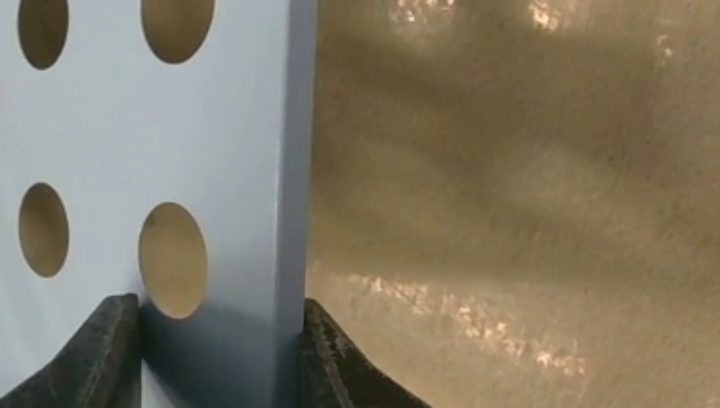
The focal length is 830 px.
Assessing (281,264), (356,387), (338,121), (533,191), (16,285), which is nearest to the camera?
(356,387)

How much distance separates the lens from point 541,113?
0.187 m

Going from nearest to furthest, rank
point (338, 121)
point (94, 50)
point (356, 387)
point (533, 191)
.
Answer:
1. point (356, 387)
2. point (94, 50)
3. point (533, 191)
4. point (338, 121)

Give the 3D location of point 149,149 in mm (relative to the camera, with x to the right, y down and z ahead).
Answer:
(-36, -9, 139)

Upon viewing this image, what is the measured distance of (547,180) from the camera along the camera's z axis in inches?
7.46

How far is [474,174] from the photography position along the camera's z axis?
199 mm

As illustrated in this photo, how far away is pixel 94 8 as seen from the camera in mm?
146

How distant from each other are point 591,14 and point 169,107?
3.59 inches

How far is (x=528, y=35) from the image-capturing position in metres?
0.185

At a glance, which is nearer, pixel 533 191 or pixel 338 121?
pixel 533 191

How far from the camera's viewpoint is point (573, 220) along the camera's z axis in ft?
0.617

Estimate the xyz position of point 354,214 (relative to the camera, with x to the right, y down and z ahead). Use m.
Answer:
(-0.002, 0.003, 0.221)

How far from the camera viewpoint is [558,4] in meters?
0.181

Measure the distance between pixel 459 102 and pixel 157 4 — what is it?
0.275ft

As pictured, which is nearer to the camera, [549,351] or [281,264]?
[281,264]

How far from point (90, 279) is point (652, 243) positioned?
0.113 m

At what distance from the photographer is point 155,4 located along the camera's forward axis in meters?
0.136

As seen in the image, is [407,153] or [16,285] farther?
[407,153]

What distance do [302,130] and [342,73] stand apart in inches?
3.79

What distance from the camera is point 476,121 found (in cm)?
19.6

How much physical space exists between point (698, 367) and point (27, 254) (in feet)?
0.457

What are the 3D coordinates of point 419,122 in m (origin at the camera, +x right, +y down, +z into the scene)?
(0.013, -0.019, 0.204)
